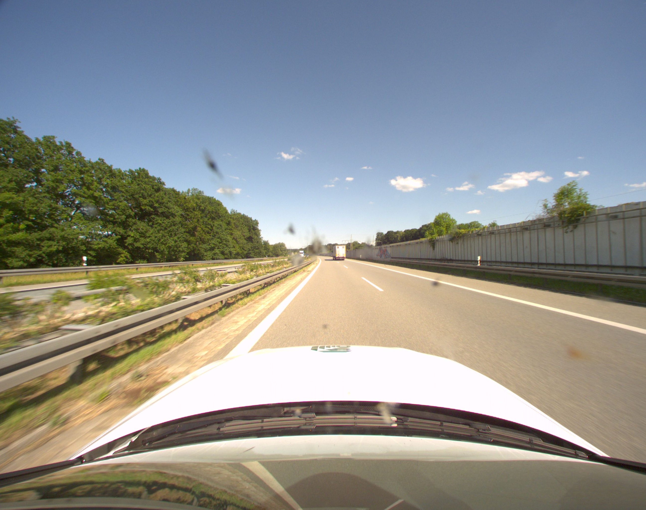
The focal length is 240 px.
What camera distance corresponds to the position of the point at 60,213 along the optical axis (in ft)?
113

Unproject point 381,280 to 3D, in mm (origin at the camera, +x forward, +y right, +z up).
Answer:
(13837, 3075, -1506)

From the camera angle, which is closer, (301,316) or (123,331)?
(123,331)

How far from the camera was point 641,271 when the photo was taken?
327 inches

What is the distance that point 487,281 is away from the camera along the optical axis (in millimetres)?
12083

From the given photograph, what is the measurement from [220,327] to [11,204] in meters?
41.0

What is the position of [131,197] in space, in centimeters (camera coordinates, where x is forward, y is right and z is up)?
(4717, -3822, 1078)

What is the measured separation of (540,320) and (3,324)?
8464 mm

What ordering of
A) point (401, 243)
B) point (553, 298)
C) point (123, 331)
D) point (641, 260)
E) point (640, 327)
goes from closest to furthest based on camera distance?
point (123, 331) < point (640, 327) < point (553, 298) < point (641, 260) < point (401, 243)

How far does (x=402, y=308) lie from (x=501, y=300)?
3.33 meters

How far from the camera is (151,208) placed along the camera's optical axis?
50.2m

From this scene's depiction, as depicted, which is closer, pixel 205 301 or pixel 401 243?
pixel 205 301

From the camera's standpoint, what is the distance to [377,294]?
9023mm

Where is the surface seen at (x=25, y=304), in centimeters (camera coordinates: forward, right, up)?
(285, -356, -59)

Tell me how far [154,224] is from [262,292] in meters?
53.1

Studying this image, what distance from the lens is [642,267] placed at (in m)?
8.24

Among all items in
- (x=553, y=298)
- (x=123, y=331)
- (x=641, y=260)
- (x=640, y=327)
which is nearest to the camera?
(x=123, y=331)

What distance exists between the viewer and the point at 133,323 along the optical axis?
3.28 metres

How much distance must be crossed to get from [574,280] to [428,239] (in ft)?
51.6

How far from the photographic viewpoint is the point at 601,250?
9.58 meters

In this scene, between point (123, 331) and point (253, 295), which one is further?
point (253, 295)

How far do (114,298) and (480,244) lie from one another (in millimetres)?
19568

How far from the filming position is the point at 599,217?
31.6 ft
